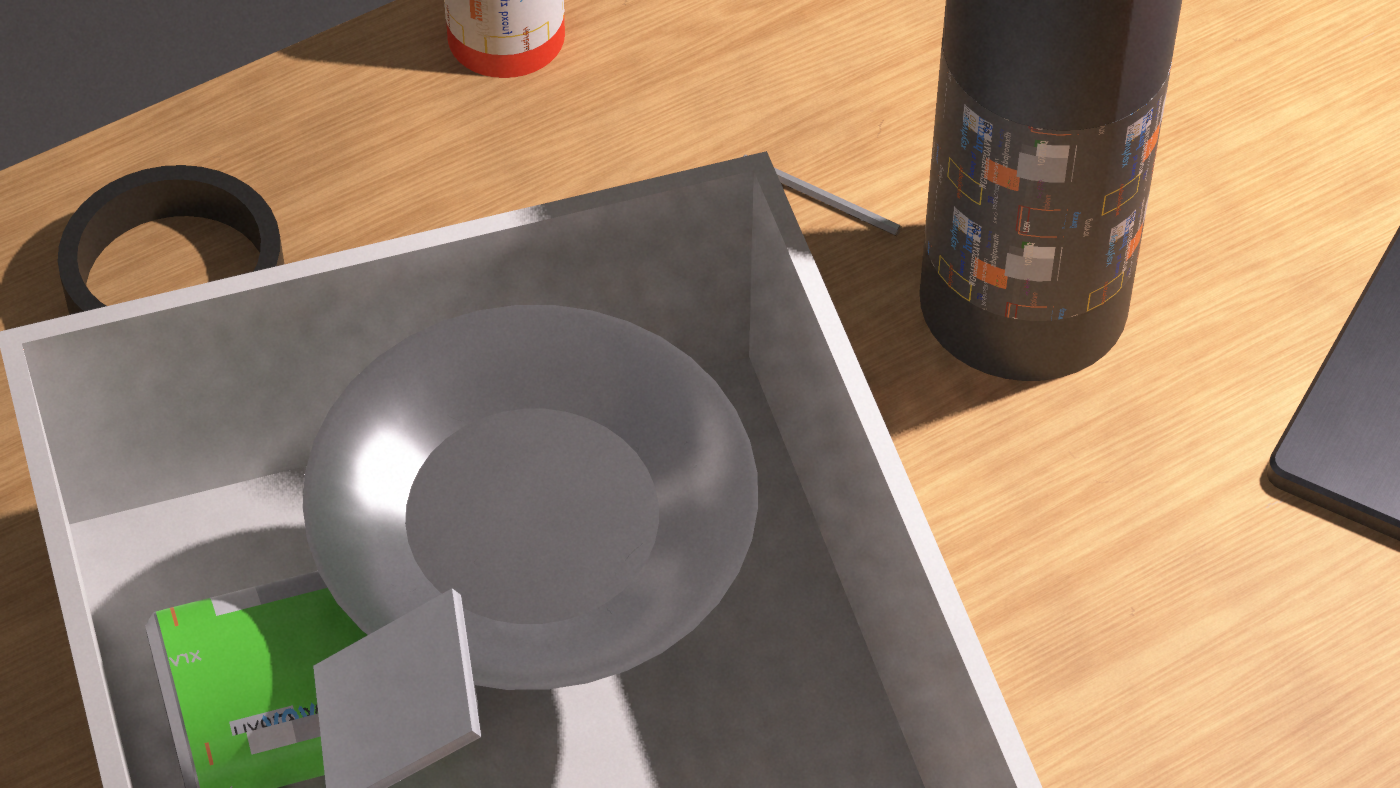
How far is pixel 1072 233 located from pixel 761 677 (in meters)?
0.211

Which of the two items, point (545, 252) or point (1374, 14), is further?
point (1374, 14)

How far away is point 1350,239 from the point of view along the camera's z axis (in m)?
1.400

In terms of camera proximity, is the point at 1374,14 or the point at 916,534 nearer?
the point at 916,534

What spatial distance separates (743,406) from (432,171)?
0.610 feet

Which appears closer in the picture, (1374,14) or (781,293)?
(781,293)

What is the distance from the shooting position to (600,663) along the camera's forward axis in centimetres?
116.1

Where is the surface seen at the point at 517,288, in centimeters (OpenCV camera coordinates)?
(-7.1, -4.1, 127.6)

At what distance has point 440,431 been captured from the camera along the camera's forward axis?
123.0 cm

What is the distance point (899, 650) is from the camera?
1.220 metres

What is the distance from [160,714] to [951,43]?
394 mm

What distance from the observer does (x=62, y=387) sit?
1.238 m

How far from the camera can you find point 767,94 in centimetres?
144.9

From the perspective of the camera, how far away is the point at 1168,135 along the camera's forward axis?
1.435 metres

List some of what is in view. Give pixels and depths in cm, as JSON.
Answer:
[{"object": "tile", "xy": [397, 698], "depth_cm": 113.9}, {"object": "plate", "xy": [534, 491], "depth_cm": 121.7}]

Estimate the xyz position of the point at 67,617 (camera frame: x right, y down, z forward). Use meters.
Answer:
(-0.219, 0.078, 1.139)

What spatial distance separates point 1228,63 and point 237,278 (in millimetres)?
481

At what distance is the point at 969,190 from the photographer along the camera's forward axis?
127.8 cm
